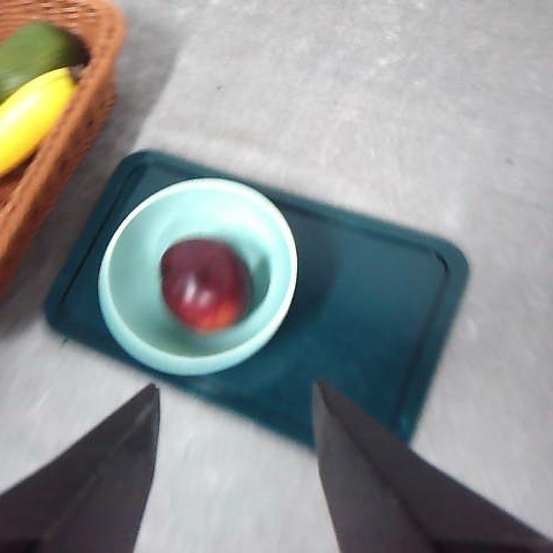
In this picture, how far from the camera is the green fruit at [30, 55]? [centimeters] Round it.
38 centimeters
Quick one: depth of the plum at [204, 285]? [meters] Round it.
0.31 meters
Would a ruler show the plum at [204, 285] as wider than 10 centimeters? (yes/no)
no
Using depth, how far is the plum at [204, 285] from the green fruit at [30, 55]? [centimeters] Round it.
22 centimeters
